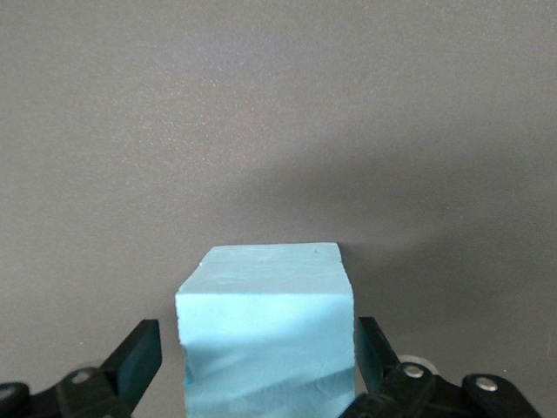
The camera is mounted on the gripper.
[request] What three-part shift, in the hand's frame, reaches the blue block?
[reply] 0.5 cm right / 3.5 cm up / 5.1 cm back
